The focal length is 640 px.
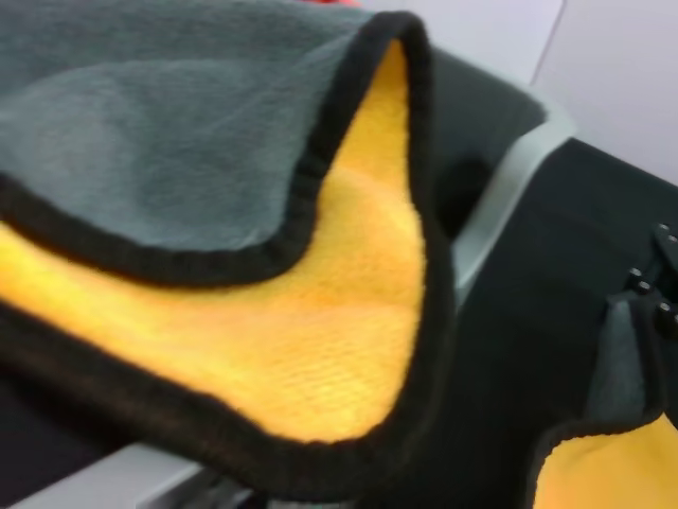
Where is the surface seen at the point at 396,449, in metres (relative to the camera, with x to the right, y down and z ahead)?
(0.012, 0.037, 0.124)

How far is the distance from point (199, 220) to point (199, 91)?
1.37 inches

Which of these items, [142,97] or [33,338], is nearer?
[33,338]

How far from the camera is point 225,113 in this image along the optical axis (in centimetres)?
16.4

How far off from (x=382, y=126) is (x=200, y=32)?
0.054m

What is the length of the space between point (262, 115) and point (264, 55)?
0.059ft

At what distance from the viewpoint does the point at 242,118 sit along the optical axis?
16.2 cm

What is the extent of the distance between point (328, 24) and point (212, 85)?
0.109ft

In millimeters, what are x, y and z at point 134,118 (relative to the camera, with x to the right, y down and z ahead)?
(-50, -35, 165)

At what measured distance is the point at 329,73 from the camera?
0.155 m

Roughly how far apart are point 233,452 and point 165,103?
9.3 cm

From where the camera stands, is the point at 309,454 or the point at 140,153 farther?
the point at 140,153

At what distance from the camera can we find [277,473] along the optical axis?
0.114 meters

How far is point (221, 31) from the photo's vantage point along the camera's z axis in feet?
0.555

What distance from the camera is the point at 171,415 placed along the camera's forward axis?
116 millimetres

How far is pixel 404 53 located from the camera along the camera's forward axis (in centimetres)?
17.2

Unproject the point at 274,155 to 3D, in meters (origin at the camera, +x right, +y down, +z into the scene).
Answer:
(-0.014, -0.025, 0.158)

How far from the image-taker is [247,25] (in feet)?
0.552

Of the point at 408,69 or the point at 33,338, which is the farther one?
the point at 408,69

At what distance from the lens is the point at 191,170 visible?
16.1 centimetres

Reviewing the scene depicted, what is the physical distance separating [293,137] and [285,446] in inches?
2.96
